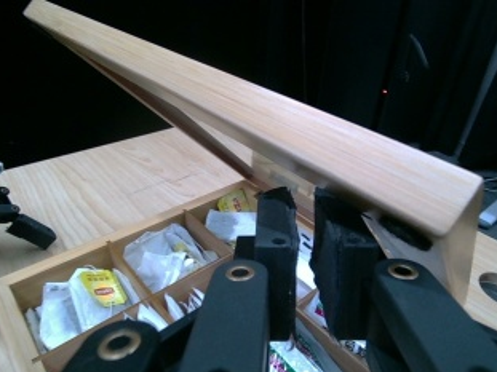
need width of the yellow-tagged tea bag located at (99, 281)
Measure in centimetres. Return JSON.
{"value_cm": 2.1}
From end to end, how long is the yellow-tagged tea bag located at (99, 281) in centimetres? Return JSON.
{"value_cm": 3.4}
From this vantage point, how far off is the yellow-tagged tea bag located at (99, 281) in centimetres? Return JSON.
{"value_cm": 25.2}
